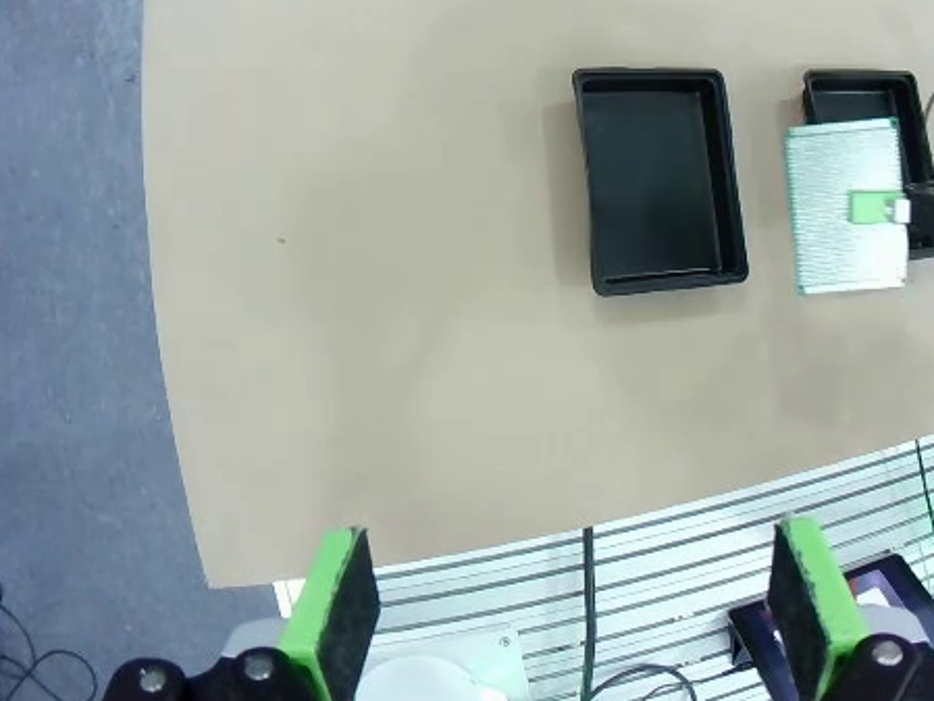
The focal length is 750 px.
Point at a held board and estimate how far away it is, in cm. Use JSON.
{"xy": [843, 209], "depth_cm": 50.6}
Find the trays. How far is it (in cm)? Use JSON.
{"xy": [660, 179], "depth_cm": 64.6}
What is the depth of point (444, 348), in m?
0.599
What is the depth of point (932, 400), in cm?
71.3
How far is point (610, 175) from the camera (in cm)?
63.5
